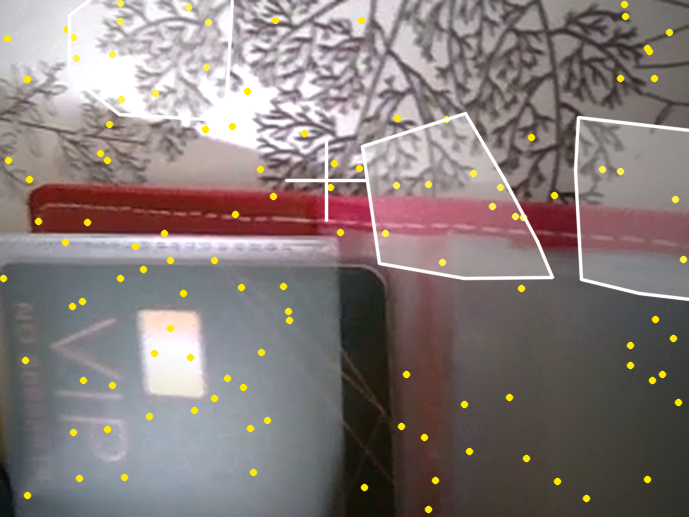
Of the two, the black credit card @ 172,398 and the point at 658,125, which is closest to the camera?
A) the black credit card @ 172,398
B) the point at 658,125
B
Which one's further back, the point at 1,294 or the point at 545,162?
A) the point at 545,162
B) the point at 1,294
B
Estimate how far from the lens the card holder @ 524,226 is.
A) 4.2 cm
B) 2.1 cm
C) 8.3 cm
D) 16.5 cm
C
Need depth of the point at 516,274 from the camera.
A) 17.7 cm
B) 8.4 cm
B
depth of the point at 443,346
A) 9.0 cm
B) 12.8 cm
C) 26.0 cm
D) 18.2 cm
A
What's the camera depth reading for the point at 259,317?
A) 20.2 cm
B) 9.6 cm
B
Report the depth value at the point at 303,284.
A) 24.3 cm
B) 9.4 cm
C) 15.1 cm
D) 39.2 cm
B
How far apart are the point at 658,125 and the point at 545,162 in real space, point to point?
1.2 cm.
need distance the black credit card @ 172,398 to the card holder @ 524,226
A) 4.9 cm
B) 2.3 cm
A
